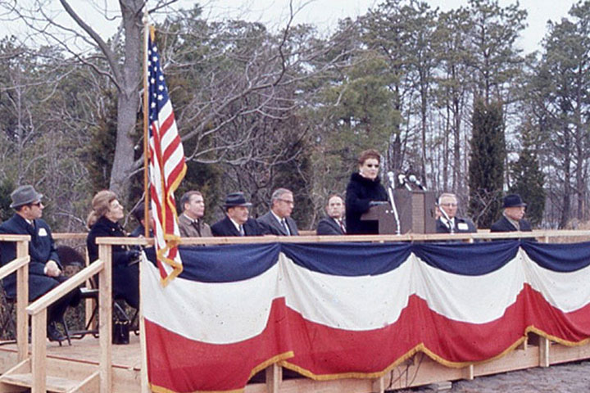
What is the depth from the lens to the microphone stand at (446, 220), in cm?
2181.2
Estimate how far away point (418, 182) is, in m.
19.094
